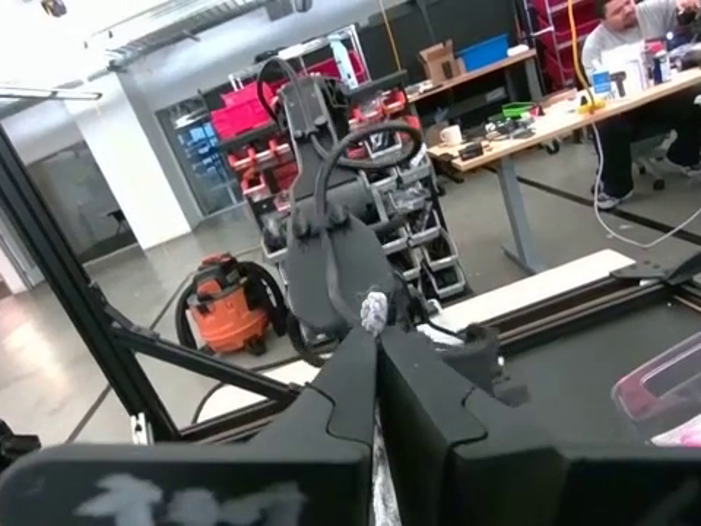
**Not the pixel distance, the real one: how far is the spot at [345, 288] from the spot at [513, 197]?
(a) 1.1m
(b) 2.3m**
(b)

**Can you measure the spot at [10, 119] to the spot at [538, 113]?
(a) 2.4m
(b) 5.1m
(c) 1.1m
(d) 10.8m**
(b)

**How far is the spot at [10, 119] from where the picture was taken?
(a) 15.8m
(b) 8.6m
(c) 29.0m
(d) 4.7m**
(d)

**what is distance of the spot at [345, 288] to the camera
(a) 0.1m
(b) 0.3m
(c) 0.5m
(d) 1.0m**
(b)

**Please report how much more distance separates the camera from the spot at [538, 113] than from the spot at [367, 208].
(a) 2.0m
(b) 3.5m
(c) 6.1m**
(a)

